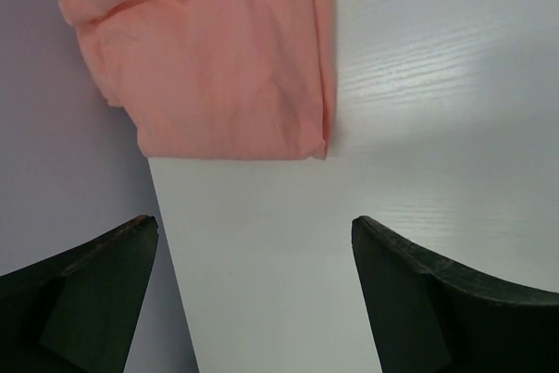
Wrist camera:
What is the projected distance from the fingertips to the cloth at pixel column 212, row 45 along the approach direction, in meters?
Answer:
0.177
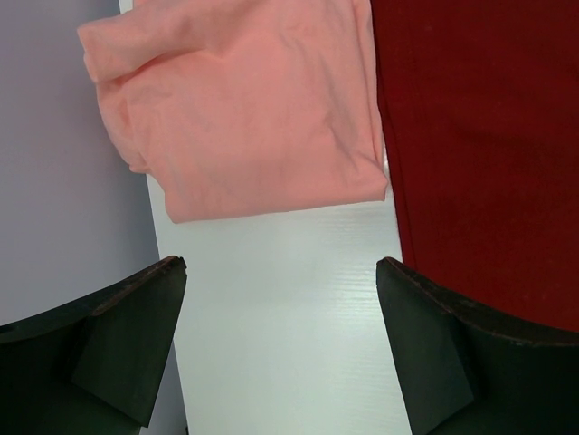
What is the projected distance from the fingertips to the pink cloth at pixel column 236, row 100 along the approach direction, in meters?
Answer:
0.167
